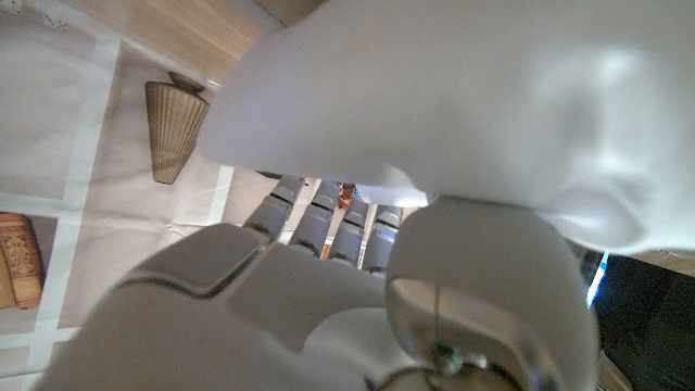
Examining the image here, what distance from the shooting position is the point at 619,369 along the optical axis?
3.341 ft

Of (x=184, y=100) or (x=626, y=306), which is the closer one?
(x=184, y=100)

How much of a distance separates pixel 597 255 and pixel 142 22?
191.7 centimetres

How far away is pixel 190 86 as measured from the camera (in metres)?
0.324

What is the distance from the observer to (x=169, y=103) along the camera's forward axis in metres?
0.314

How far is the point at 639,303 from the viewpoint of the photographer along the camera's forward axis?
1.104 meters

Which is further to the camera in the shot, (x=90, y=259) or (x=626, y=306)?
(x=626, y=306)

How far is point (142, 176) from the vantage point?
1.030 ft

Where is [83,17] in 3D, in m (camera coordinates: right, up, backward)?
(-0.283, 0.181, -0.255)

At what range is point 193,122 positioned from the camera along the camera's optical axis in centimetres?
33.4

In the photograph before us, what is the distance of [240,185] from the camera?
390 millimetres

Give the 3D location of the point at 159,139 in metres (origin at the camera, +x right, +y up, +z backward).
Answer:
(-0.251, 0.078, -0.315)

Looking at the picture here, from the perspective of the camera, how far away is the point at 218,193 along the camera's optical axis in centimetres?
37.3

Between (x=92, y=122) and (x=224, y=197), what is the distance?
0.160 metres

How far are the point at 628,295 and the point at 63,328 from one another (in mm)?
1894

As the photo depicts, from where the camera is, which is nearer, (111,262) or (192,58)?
(192,58)

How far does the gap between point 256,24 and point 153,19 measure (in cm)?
12.3
